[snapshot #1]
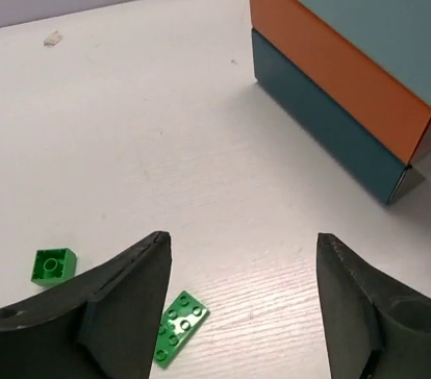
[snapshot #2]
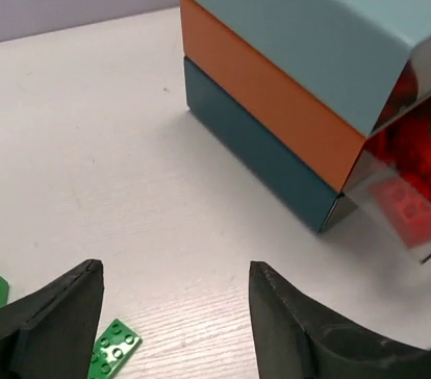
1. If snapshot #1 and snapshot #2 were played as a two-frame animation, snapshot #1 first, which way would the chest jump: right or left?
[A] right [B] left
B
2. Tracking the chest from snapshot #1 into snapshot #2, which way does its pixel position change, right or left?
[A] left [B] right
A
